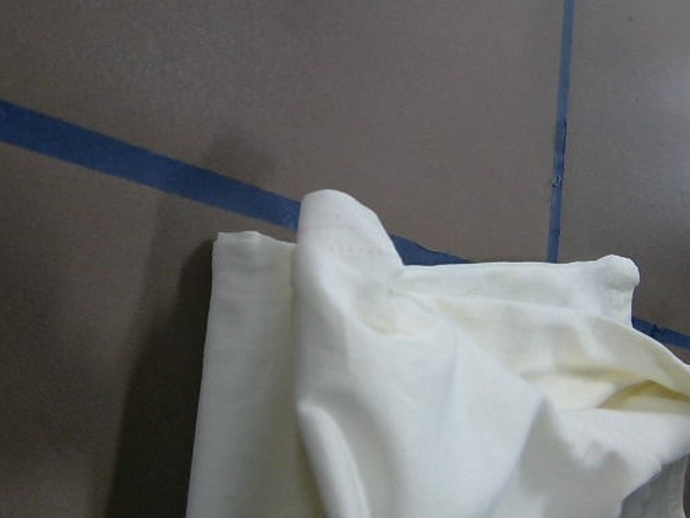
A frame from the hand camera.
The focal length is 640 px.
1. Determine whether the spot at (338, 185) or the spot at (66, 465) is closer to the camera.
The spot at (66, 465)
